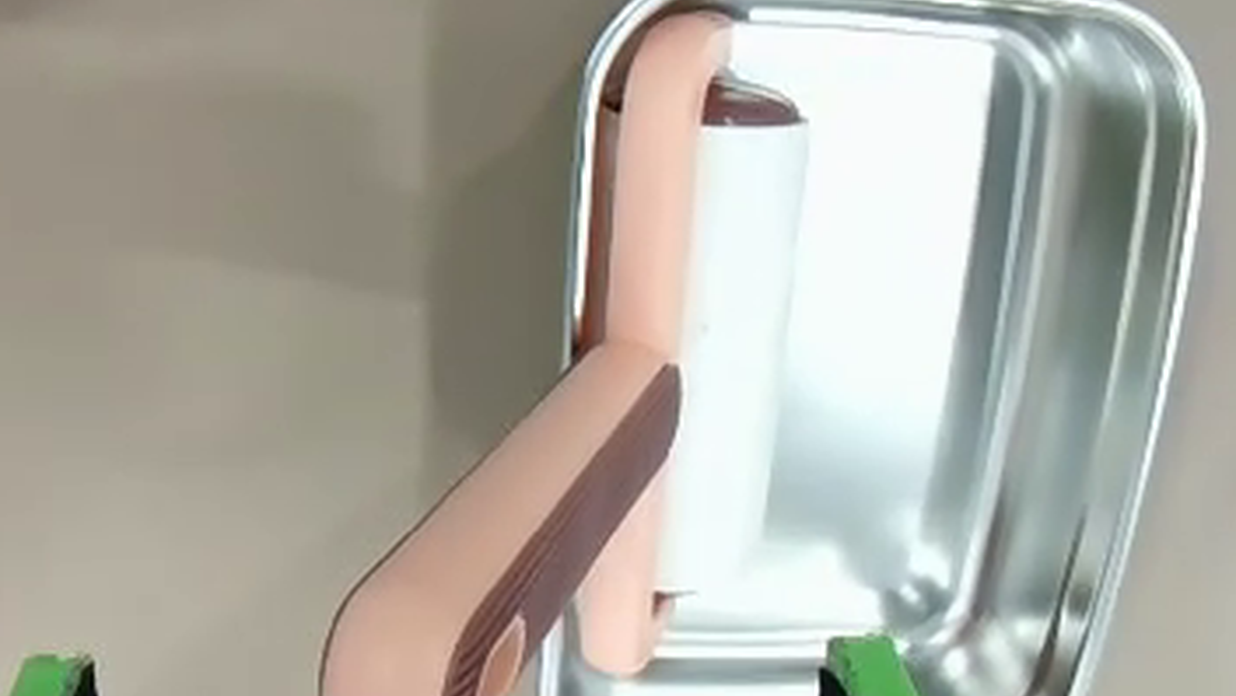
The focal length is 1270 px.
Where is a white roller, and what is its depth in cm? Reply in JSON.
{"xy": [751, 159], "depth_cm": 23.1}
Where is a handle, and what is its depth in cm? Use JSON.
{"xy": [432, 638], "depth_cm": 14.3}
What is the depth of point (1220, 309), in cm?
28.9
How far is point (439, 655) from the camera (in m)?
0.141
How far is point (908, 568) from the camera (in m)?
0.311
